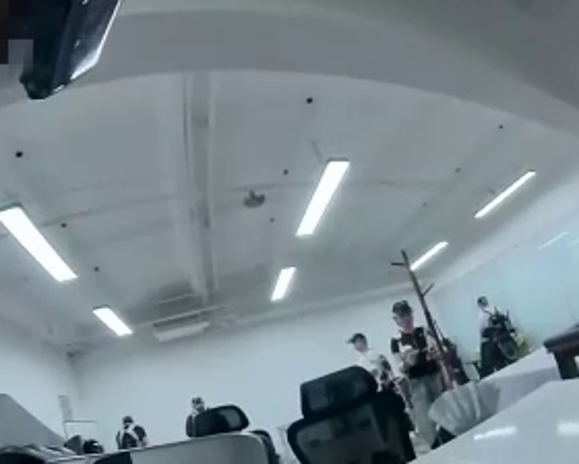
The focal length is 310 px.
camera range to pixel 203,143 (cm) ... 292.0
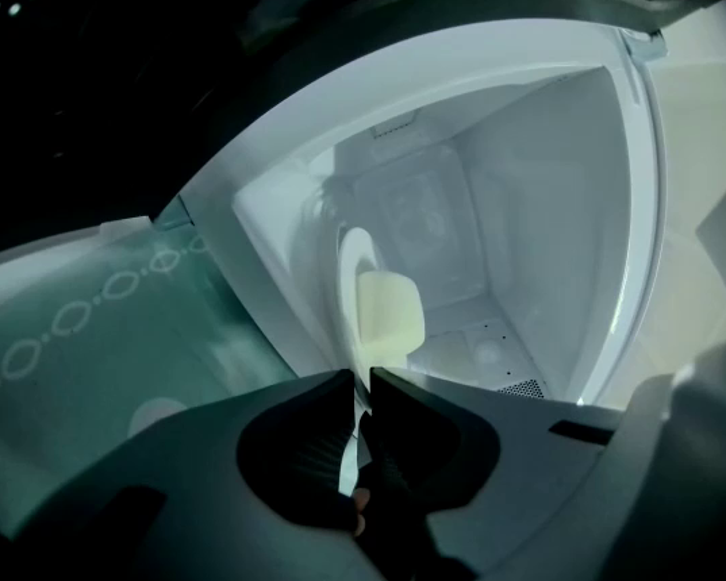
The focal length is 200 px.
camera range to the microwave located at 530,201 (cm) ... 16.9
